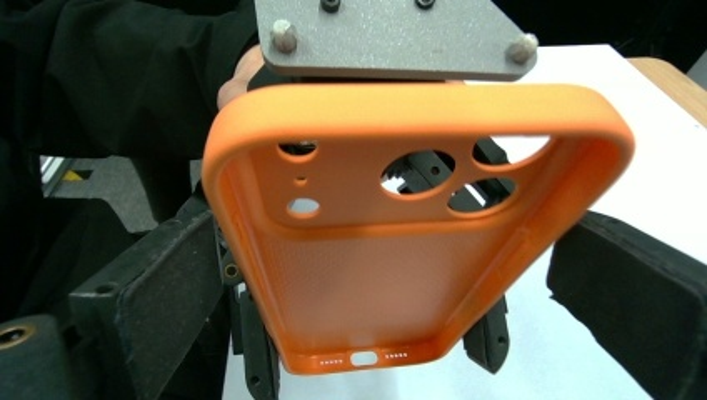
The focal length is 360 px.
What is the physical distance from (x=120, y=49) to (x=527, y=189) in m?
0.269

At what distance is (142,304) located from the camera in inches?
2.42

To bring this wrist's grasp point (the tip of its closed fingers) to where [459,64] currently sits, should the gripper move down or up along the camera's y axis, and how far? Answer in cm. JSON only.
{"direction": "up", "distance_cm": 3.6}

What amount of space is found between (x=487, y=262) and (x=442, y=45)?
0.061 meters

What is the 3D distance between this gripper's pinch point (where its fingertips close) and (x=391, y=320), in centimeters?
4.7

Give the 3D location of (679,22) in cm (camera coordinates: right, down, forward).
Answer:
(108.5, -58.8, 120.0)

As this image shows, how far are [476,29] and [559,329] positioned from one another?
24.3 centimetres

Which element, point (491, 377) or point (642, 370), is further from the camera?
point (491, 377)

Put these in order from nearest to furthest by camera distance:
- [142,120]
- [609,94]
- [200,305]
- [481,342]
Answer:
[200,305]
[481,342]
[142,120]
[609,94]

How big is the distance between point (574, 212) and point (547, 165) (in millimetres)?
11

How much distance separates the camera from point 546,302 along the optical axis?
0.871 ft

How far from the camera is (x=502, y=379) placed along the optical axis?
230mm

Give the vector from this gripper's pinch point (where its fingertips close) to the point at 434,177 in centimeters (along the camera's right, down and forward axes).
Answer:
(2.2, -1.5, 2.3)

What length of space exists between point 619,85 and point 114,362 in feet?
1.929

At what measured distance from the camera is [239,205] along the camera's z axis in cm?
7.3

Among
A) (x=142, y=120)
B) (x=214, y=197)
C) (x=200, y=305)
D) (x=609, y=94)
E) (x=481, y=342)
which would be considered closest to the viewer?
(x=214, y=197)

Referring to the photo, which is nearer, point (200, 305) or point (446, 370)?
point (200, 305)

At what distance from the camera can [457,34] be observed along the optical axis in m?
0.082

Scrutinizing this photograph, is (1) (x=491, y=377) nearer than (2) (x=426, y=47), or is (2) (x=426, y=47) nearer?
(2) (x=426, y=47)

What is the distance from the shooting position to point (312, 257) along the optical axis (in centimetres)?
9.4

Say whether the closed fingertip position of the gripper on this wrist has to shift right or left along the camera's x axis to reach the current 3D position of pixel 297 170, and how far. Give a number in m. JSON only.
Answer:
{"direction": "left", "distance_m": 0.019}

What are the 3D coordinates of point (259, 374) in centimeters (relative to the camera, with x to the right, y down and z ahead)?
(-3.1, 5.9, 12.1)

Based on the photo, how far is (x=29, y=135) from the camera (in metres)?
0.273

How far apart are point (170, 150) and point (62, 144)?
9.4 cm

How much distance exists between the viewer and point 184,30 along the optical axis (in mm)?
230

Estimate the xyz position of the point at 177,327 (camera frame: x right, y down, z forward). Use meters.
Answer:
(-0.036, 0.026, 0.073)

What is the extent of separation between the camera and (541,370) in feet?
0.766
